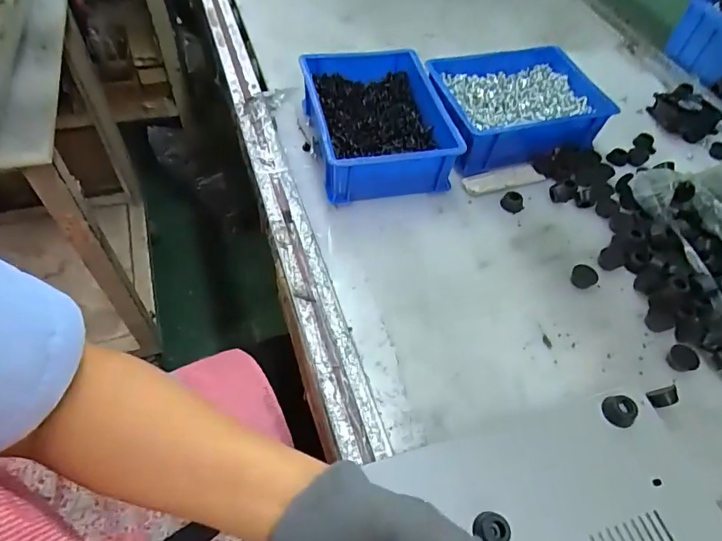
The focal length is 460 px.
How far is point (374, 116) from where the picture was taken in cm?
56.1

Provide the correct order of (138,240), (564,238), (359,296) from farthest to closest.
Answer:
(138,240)
(564,238)
(359,296)

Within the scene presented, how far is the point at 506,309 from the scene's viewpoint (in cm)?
43.9

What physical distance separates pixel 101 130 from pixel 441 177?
919 mm

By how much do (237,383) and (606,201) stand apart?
46.0 centimetres

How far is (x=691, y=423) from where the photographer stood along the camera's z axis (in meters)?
0.385

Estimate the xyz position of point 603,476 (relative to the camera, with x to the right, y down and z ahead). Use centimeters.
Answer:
(17.9, 15.3, 34.3)

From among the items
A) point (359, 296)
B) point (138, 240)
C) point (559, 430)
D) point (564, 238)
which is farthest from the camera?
point (138, 240)

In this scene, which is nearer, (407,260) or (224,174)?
(407,260)

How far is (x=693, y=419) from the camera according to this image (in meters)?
0.388

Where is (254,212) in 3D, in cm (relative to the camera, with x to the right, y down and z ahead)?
(-28.9, -15.7, 125.1)

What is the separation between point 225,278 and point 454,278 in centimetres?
95.8

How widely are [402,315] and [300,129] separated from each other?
286 millimetres

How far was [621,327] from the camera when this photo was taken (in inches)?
17.44

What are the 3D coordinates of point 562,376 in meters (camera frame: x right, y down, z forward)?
(0.176, 0.093, 0.405)

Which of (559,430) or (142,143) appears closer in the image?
(559,430)

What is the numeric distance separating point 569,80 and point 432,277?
1.134 ft

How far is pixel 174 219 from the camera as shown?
1317 millimetres

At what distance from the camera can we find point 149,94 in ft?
4.027

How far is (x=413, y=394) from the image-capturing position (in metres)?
0.386

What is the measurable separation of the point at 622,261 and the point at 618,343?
0.091m

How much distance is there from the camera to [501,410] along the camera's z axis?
377mm

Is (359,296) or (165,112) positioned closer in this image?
(359,296)
